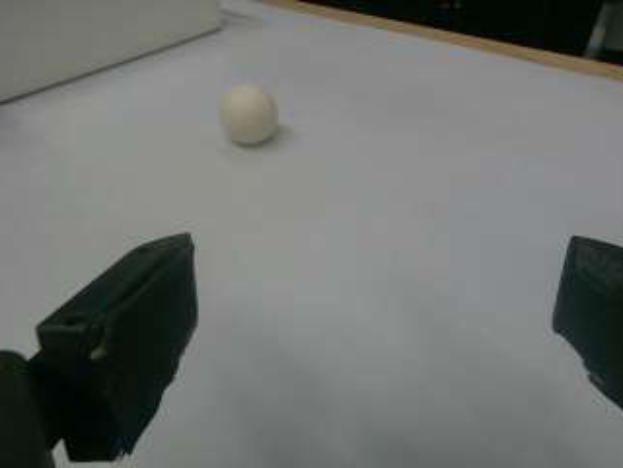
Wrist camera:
<question>What's the z-distance of the spot at pixel [195, 90] from the camera? A rough figure will do.</question>
<answer>I'd say 38 cm.</answer>
<question>Please determine how far apart the spot at pixel [351, 439] and the spot at pixel [308, 153] are. A rough figure will do.</question>
<answer>roughly 20 cm</answer>
<question>Check: the spot at pixel [308, 153] nearer than 14 cm to camera? Reply YES or NO.</question>
<answer>NO</answer>
<question>Is the spot at pixel [263, 117] less than 70 cm away from where the picture was taken? Reply YES or NO.</question>
<answer>YES</answer>
<question>Tell me how far into the scene the spot at pixel [39, 141] sits, measured from the camera. A rough figure will do.</question>
<answer>Somewhere near 33 cm.</answer>
<question>how far away is the spot at pixel [351, 439] from the camera in this shot
A rough figure will do.</question>
<answer>15 cm from the camera.</answer>
